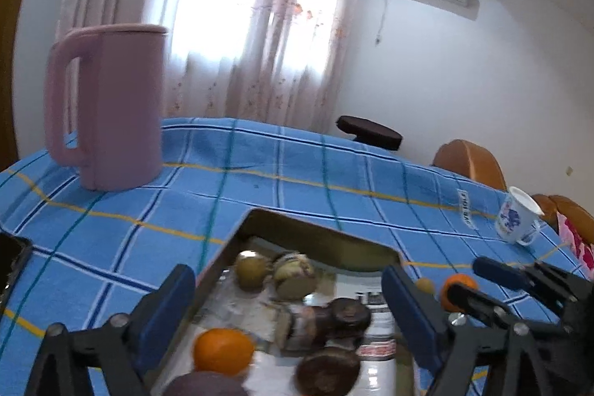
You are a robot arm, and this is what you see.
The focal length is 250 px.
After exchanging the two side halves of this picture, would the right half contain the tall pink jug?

Yes.

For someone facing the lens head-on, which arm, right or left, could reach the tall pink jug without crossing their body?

Right.

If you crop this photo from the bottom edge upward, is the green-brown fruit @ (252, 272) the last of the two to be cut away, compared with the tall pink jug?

No.

